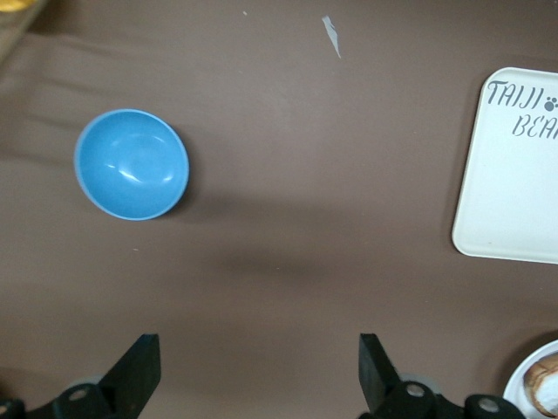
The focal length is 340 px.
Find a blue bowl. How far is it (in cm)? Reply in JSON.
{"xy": [131, 157], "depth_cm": 44.3}
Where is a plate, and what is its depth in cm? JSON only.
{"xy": [514, 393], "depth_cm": 53.8}
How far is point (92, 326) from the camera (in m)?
0.502
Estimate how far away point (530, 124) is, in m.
0.471
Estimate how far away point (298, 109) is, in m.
0.455
